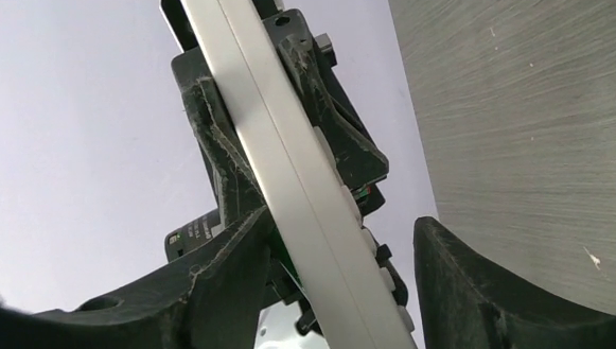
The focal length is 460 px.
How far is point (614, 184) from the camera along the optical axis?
1.143 ft

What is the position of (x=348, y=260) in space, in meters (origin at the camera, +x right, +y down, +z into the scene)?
(0.010, 0.021, 0.112)

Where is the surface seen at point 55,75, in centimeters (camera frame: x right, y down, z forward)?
(-36.1, -14.2, 69.2)

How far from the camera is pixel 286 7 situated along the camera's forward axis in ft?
2.441

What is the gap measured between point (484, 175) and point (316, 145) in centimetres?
47.1

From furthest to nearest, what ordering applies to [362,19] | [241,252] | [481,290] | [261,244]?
[362,19] → [261,244] → [241,252] → [481,290]

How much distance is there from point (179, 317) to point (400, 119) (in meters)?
0.735

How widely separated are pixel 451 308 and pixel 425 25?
1.871 ft

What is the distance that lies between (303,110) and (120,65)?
2.159ft

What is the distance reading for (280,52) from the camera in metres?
0.130

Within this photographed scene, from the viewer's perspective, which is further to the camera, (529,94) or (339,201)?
(529,94)

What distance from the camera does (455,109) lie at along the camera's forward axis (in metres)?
0.573

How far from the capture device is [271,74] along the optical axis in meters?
0.127

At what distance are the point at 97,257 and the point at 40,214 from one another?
0.097 m

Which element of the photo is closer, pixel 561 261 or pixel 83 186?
pixel 561 261

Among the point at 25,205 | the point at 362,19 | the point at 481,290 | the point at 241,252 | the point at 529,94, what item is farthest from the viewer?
the point at 362,19

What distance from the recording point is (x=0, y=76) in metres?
0.681

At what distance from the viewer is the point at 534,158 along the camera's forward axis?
1.445ft

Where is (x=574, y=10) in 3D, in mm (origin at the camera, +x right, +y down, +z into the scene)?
(214, -132, 347)

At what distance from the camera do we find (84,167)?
0.699 meters

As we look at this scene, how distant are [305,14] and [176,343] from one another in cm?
74.0

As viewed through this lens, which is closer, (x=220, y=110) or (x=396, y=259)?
(x=220, y=110)

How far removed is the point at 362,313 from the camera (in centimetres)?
10.9
